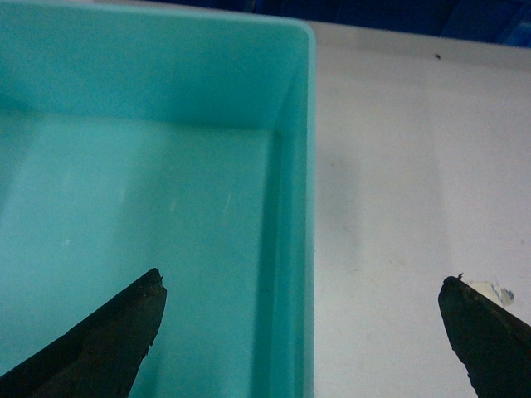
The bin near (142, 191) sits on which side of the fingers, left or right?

left

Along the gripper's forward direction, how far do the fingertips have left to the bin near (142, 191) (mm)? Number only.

148

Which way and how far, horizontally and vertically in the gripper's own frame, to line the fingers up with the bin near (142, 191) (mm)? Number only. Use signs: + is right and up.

[-110, -48]

